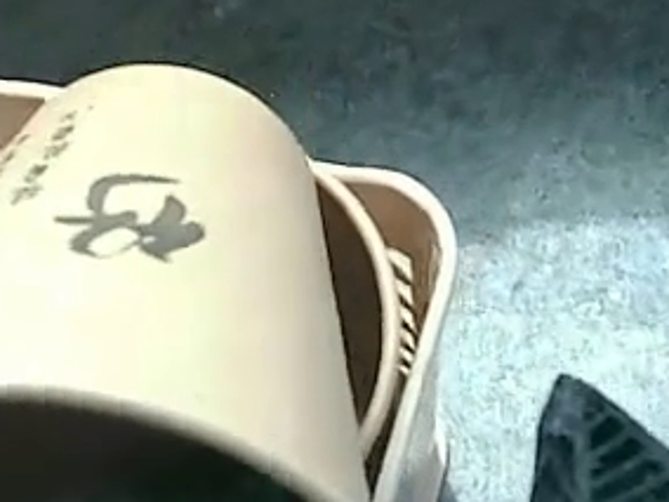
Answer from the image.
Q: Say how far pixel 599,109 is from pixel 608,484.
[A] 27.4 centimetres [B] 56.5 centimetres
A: A
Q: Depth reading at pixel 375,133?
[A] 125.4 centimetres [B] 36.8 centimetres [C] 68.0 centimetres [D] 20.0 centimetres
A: B
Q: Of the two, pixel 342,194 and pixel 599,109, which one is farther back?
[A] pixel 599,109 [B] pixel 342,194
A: A
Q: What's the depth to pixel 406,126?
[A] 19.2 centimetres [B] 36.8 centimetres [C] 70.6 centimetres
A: B
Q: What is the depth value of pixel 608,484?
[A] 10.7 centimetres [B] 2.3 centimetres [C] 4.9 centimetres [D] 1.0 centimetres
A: A
